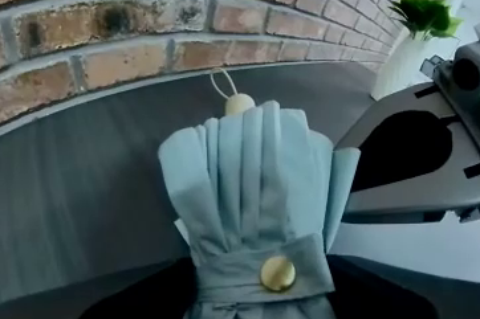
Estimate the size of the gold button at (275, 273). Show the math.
Physical span ≈ 1.5 cm
Edge pixels: (260, 273), (295, 273)
Span in pixels = 295 − 260 = 35 px
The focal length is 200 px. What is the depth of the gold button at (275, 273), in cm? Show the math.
Distance = focal length × physical span ÷ span in pixels = 200 × 1.5 ÷ 35 = 8.6 cm
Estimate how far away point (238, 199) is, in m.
0.09
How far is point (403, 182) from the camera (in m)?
0.10
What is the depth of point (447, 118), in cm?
9.4
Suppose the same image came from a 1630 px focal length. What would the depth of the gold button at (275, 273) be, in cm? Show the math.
Distance = focal length × physical span ÷ span in pixels = 1630 × 1.5 ÷ 35 = 69.9 cm
